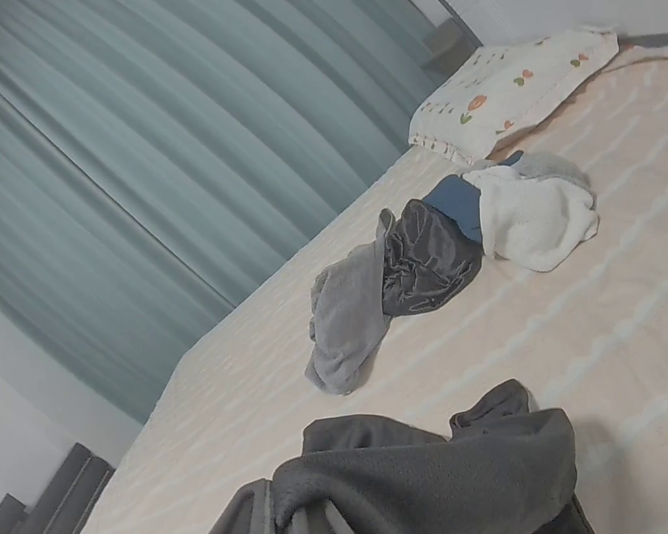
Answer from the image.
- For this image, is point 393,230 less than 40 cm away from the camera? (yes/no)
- no
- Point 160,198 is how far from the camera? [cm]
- Estimated at 158.6 cm.
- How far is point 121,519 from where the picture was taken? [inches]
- The camera is 24.3 in from point 121,519.
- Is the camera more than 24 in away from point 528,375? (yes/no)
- no
